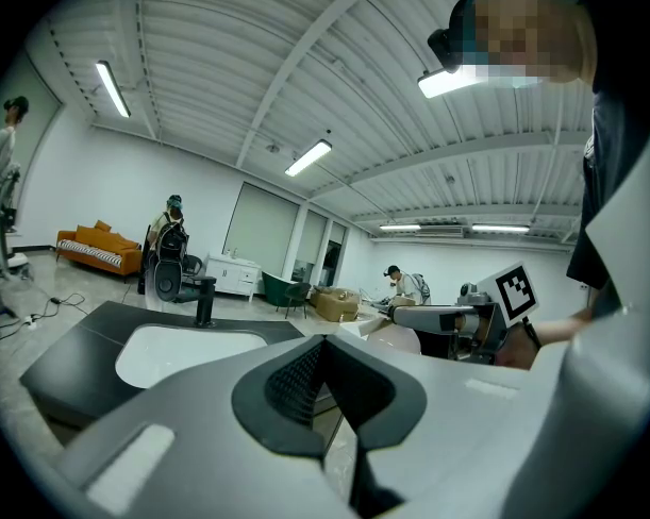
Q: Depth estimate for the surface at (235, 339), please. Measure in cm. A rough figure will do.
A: Around 49 centimeters.
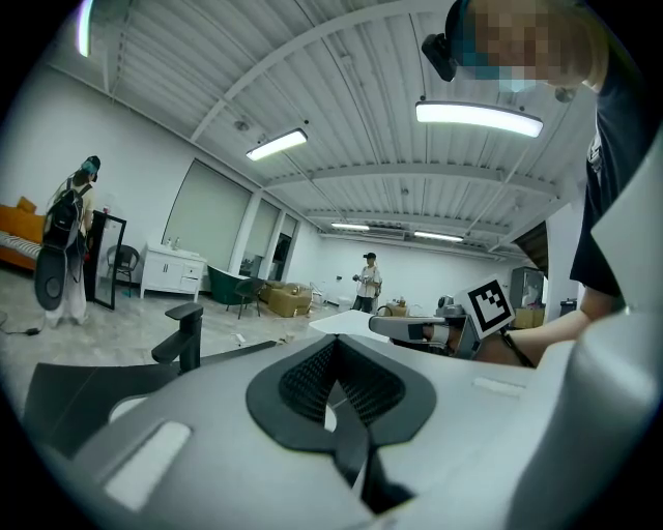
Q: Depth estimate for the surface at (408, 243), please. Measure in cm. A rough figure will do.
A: Around 441 centimeters.
